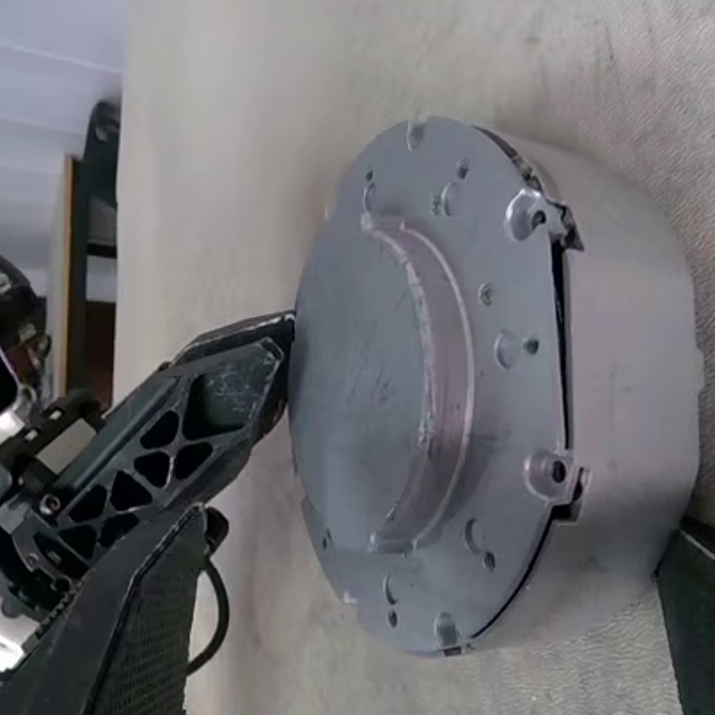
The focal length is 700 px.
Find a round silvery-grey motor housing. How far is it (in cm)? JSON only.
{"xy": [495, 380], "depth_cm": 8.9}
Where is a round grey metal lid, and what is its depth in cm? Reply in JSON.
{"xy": [428, 400], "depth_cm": 9.7}
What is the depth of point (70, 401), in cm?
17.9
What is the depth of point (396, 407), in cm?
10.5
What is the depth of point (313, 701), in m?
0.216
